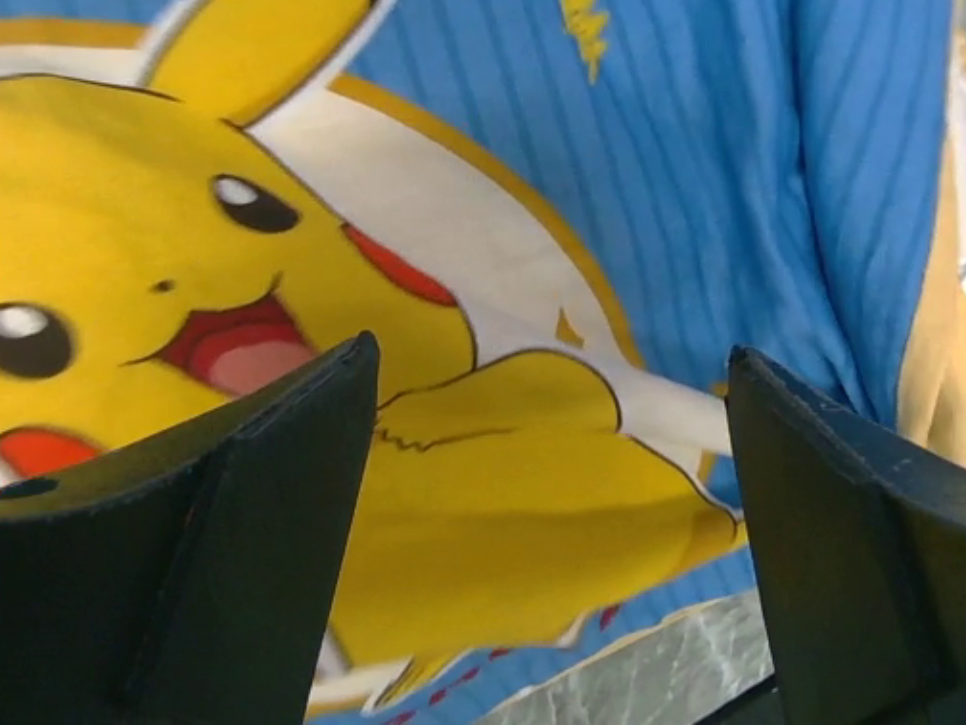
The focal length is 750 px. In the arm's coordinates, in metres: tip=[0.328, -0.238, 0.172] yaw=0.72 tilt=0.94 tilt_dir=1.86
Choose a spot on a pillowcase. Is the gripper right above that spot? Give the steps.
Pillowcase: at (738, 93)
Where the gripper would land: (450, 322)
Offset right in the image ~ 0.084 m
Offset up in the image ~ 0.067 m
Image right, in the arm's axes = (cos(yaw), sin(yaw)) = (cos(0.72), sin(0.72)) = (0.752, 0.659)
Image up, in the arm's axes = (-sin(yaw), cos(yaw)) = (-0.659, 0.752)
Move = offset right * image right + offset up * image up = 0.084 * (0.752, 0.659) + 0.067 * (-0.659, 0.752) = (0.019, 0.106) m
New position = tip + move = (0.328, -0.238) + (0.019, 0.106) = (0.347, -0.132) m
Distance to move = sqrt(0.019**2 + 0.106**2) = 0.108 m
Lined up (within 0.02 m)? 0.108 >= 0.02, so no
